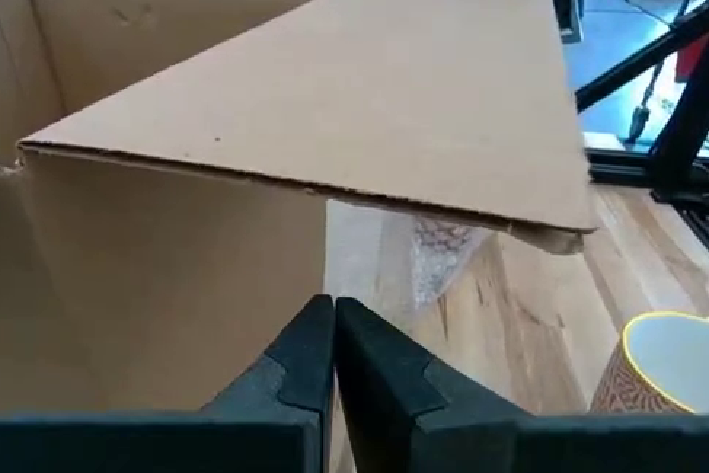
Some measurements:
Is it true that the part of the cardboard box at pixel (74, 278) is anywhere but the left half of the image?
no
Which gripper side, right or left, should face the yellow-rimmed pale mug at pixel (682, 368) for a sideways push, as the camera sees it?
right
